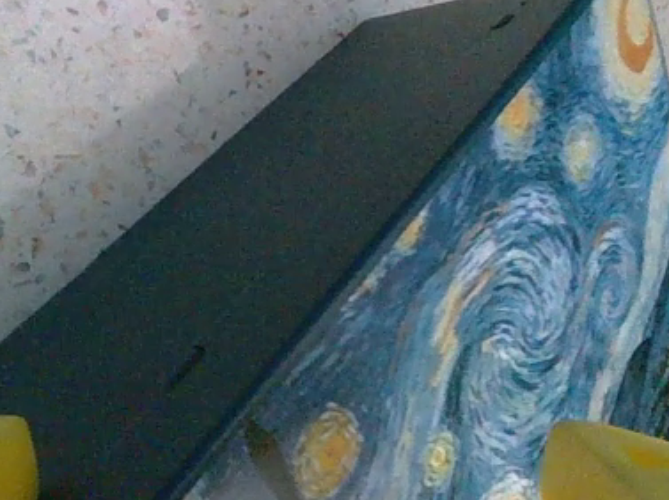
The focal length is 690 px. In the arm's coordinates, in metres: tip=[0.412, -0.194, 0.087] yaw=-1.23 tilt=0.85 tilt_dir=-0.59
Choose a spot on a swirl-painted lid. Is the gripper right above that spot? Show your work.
Swirl-painted lid: at (419, 291)
Spot straight below the gripper: (286, 454)
Offset right in the picture ≈ 0.027 m
Offset up in the picture ≈ 0.020 m
Picture right, in the arm's axes = (cos(yaw), sin(yaw)) = (cos(-1.23), sin(-1.23)) = (0.334, -0.942)
Picture up, in the arm's axes = (-sin(yaw), cos(yaw)) = (0.942, 0.334)
Move = offset right * picture right + offset up * picture up = 0.027 * (0.334, -0.942) + 0.020 * (0.942, 0.334) = (0.028, -0.019) m
New position = tip + move = (0.412, -0.194) + (0.028, -0.019) = (0.440, -0.213) m
Distance to move = sqrt(0.028^2 + (-0.019)^2) = 0.034 m
Lined up (within 0.02 m)? 0.034 >= 0.02, so no
